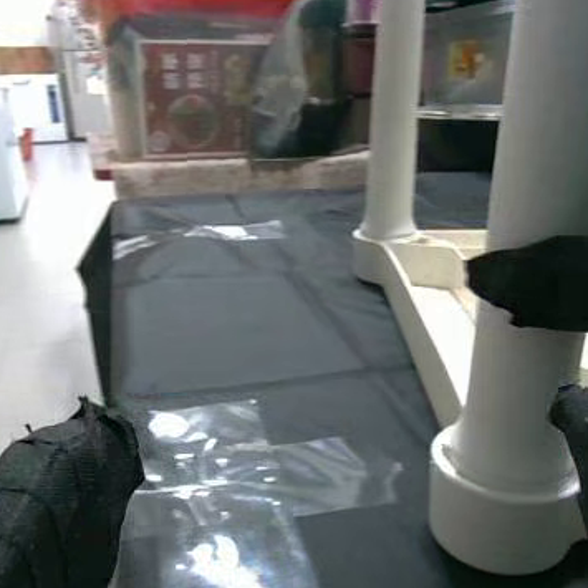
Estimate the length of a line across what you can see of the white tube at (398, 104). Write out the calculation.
Real size: about 3.5 cm
Edge pixels: (372, 102), (417, 106)
Size in pixels = sqrt((417 - 372)^2 + (106 - 102)^2) = 45 px
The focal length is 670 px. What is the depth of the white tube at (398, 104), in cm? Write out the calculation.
Distance = focal length * real size / size in pixels = 670 * 3.5 / 45 = 52.1 cm
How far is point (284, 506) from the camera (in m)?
0.283
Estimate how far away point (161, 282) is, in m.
0.543
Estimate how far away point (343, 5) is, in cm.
116.1
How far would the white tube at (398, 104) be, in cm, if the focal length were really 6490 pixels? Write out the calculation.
Distance = focal length * real size / size in pixels = 6490 * 3.5 / 45 = 504.8 cm
